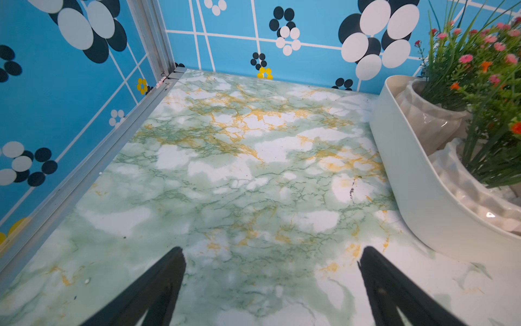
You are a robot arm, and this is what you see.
1. To line the hand up with the white pot at pixel (435, 122), how far left or right, and how far up or down? Reply in plain English.
22.6 cm to the right and 1.0 cm up in the end effector's frame.
